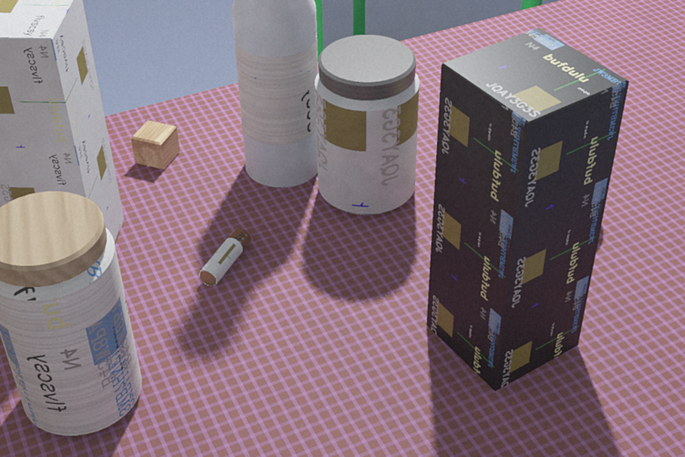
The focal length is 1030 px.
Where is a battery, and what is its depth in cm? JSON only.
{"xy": [225, 257], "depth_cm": 71.4}
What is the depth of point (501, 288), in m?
0.584
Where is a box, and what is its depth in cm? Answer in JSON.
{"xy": [519, 200], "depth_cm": 53.8}
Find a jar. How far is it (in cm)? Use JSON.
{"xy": [65, 314], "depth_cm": 54.5}
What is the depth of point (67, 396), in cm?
58.3
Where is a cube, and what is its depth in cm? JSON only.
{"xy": [155, 144], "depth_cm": 80.1}
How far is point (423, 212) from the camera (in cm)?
77.1
